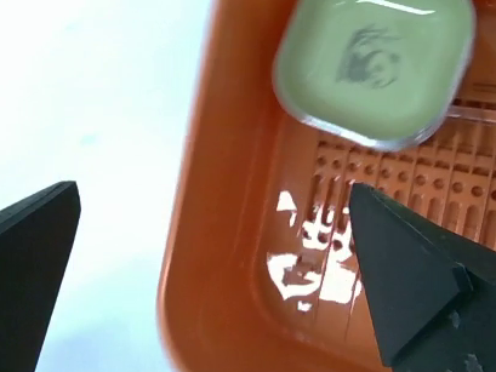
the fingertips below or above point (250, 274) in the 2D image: above
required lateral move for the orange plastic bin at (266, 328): right
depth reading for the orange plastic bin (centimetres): 47.3
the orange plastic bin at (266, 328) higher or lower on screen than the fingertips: lower
